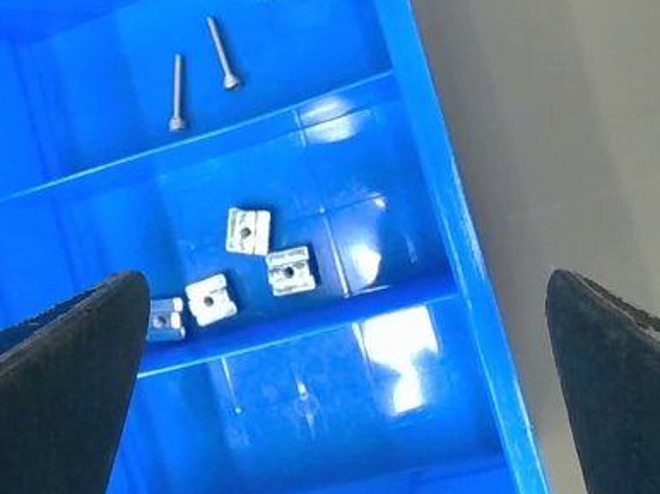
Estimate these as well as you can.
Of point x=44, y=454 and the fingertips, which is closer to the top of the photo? the fingertips
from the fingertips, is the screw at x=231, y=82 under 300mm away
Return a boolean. true
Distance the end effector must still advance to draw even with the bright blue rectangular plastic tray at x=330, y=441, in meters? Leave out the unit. 0.029
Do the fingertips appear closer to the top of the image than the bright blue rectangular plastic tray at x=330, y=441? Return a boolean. true
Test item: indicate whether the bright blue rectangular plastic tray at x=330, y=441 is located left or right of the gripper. left
